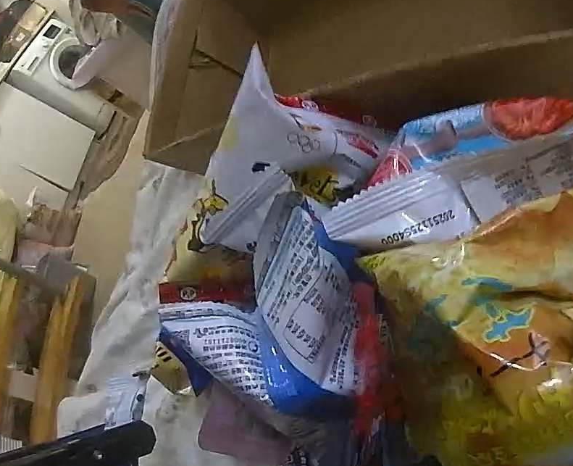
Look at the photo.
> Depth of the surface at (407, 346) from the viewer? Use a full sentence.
The photo places the surface at (407, 346) at a depth of 12.3 cm.
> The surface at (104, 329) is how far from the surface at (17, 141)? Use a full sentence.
From the surface at (17, 141) to the surface at (104, 329) it is 241.3 cm.
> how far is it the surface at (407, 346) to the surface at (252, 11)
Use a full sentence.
The surface at (407, 346) and the surface at (252, 11) sit about 35.0 cm from each other.
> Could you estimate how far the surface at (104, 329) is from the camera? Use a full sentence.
In this image, the depth of the surface at (104, 329) is roughly 42.8 cm.
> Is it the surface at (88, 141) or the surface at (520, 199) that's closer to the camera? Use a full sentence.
Comparing the surface at (88, 141) with the surface at (520, 199), the nearer to the camera is the surface at (520, 199).
